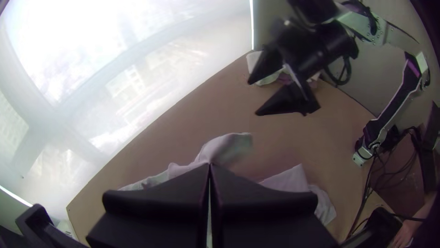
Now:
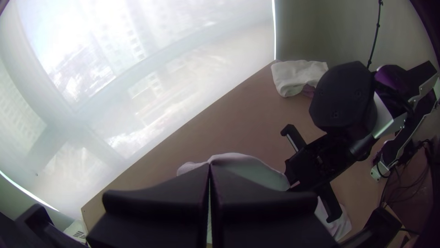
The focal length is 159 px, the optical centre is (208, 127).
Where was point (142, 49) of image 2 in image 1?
[122, 46]
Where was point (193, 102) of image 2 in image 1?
[172, 96]
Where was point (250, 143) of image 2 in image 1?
[227, 130]
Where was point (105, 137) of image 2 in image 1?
[88, 137]
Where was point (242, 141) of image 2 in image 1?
[219, 130]
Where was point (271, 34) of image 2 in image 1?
[248, 26]
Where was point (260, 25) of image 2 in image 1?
[237, 18]
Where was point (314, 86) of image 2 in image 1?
[290, 74]
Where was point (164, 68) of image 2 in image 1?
[142, 64]
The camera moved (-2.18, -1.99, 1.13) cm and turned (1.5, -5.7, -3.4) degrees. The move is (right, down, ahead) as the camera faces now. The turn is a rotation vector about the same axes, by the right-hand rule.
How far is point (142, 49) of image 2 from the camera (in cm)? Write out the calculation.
Same point in image 1: (122, 46)
Lens distortion: too large to triangulate
Depth: about 53.9 cm
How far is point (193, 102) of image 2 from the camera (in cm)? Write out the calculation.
Same point in image 1: (172, 96)
Lens distortion: small
With the camera's turn undone = (172, 96) rotated by (-1.5, 5.7, 3.4) degrees = (190, 99)
Shift in x = 190 - 193 = -3 px, too small to triangulate
Depth: about 86.9 cm
